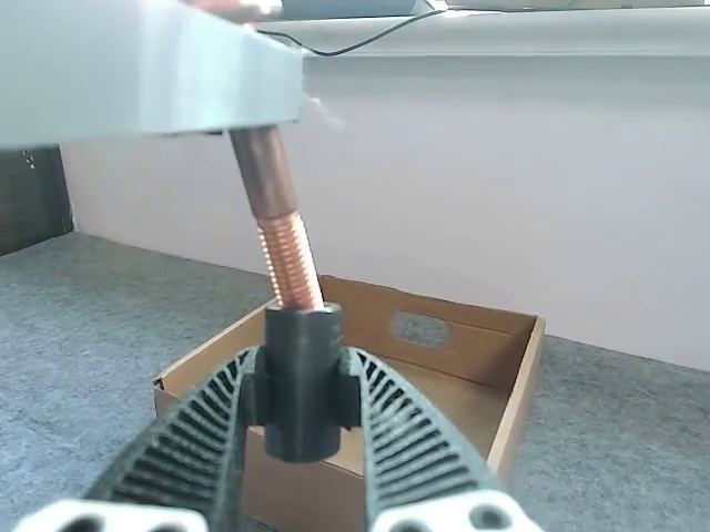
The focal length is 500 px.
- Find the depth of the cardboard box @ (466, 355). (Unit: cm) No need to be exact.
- Around 37 centimetres
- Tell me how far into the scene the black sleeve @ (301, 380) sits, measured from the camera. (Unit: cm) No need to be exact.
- Around 12 centimetres
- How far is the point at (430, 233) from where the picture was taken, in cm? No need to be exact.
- Around 47 centimetres
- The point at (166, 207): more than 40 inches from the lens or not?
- No
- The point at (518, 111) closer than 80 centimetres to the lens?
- Yes
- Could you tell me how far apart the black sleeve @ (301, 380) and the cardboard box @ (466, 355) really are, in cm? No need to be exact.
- Around 27 centimetres
